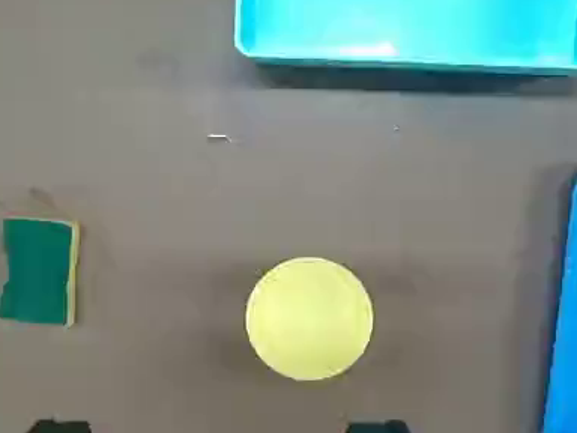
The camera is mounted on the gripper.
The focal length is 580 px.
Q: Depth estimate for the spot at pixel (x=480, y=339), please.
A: ~588 millimetres
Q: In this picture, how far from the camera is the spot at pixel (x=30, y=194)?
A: ~568 millimetres
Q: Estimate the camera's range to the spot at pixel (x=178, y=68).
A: ~556 millimetres
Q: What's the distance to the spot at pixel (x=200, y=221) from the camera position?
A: ~573 millimetres
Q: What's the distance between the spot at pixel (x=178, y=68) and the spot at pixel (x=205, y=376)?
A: ~308 millimetres
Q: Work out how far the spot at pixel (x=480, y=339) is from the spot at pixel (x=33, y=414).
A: ~472 millimetres
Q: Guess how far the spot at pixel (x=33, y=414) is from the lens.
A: ~592 millimetres
